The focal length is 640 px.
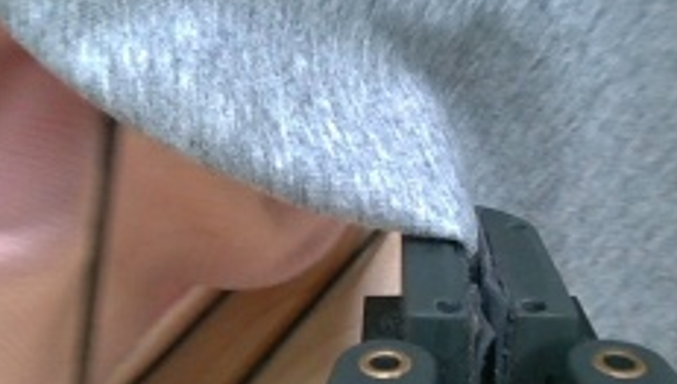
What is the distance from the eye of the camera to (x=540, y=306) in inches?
3.06

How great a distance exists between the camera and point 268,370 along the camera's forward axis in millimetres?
242

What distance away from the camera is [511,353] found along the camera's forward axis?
7.6 cm

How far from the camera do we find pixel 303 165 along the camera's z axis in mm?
97

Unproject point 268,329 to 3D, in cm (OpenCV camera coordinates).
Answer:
(-2.8, 5.5, 25.6)

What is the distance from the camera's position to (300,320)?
25.8 cm

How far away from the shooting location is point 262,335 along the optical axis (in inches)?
9.98

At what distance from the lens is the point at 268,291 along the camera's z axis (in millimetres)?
269

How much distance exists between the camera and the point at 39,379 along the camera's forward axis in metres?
0.167

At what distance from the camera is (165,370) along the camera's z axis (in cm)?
24.3

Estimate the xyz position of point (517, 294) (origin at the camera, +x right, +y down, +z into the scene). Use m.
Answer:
(0.023, 0.013, 0.080)
